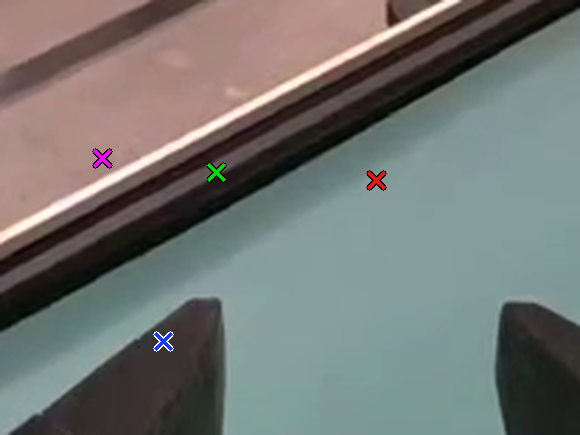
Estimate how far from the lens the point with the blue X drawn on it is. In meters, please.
0.09 metres
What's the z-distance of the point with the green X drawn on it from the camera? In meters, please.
0.32 metres
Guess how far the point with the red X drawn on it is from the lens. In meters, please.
0.33 metres
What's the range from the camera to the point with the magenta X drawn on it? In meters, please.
1.47 metres
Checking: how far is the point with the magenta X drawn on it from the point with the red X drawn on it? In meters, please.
1.19 metres
